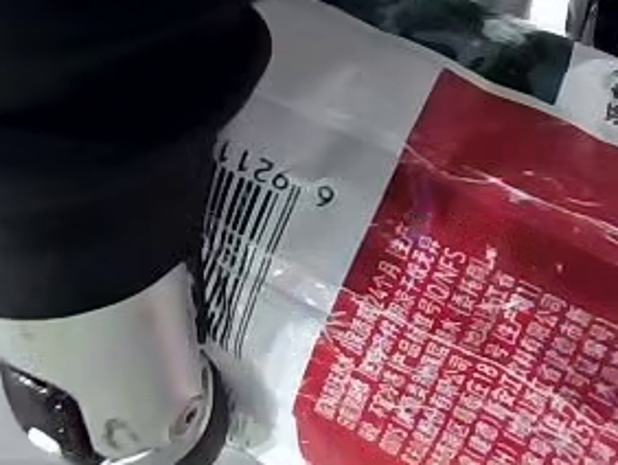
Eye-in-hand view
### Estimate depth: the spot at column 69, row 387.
7.1 cm

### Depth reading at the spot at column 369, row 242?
7.1 cm

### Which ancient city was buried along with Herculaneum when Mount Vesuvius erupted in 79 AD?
Pompeii

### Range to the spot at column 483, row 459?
7.2 cm

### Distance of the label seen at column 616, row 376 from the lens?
6.5 cm

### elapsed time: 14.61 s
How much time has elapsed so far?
The elapsed time is 14.61 seconds.

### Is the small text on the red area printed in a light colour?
Yes, the text on the red area is light-coloured.

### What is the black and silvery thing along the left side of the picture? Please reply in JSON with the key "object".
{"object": "part of a gripper, with a black upper section and a silvery lower section"}

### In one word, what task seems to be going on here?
Handling

